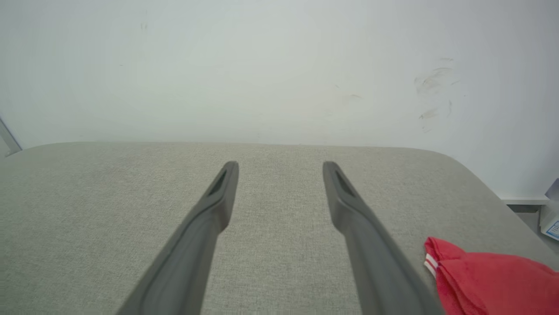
Checking the point at (363, 225) against the point at (106, 36), the farther from the camera turns out to be the point at (106, 36).
Seen from the camera, the point at (143, 42) lies at a depth of 561 mm.
Of the point at (221, 94) and the point at (298, 172), the more distant from the viewpoint is the point at (221, 94).
Looking through the camera, the point at (51, 22) is about 553 mm away.
The point at (317, 61) is at a depth of 547 mm.
The distance of the point at (143, 42) from the point at (106, 36) is about 110 mm.
